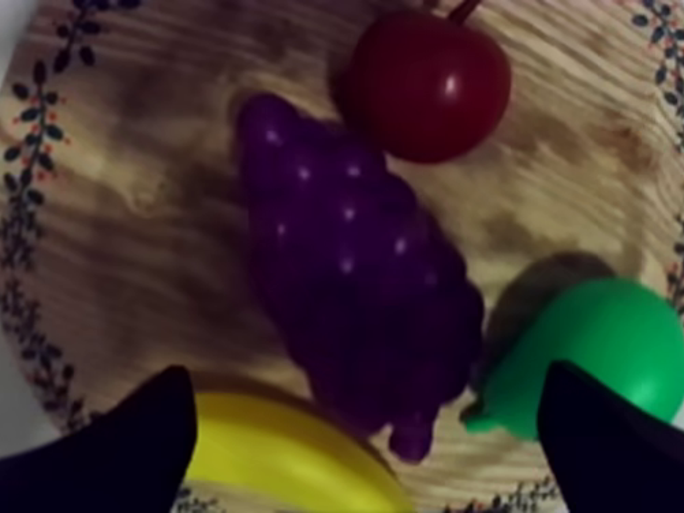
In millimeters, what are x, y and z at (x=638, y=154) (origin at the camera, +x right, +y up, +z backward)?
(122, 42, -190)

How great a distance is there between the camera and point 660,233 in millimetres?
201

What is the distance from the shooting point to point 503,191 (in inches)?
7.75

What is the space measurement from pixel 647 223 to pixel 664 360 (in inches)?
2.76

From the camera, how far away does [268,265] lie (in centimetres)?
15.5

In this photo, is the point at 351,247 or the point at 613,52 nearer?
the point at 351,247

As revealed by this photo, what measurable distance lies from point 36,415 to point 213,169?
152mm

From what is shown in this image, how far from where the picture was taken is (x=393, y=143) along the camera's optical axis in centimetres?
15.2

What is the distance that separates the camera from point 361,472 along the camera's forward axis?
0.637 ft

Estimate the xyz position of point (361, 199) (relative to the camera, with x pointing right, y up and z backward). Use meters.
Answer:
(0.005, 0.016, -0.150)

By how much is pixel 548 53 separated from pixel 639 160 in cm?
6.0

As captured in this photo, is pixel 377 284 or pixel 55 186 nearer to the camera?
pixel 377 284

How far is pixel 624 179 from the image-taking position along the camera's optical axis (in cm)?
19.6

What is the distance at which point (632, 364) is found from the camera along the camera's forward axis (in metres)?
0.16

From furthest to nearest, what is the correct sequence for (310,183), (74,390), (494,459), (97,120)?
(494,459) > (74,390) > (97,120) > (310,183)

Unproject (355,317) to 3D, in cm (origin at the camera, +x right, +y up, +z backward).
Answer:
(0.4, -1.8, -15.3)

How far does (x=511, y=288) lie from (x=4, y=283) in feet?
0.69

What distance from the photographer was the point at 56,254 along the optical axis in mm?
186

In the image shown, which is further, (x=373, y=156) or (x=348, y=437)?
(x=348, y=437)

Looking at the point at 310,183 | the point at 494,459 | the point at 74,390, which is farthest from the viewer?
the point at 494,459

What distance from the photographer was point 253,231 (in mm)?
157

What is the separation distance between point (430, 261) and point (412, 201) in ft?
0.06

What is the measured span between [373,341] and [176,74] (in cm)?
11.4
